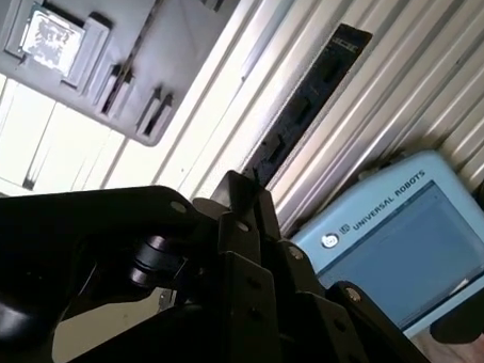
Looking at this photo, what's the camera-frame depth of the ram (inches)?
5.3
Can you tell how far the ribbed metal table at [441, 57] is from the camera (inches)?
14.1
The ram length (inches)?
2.3
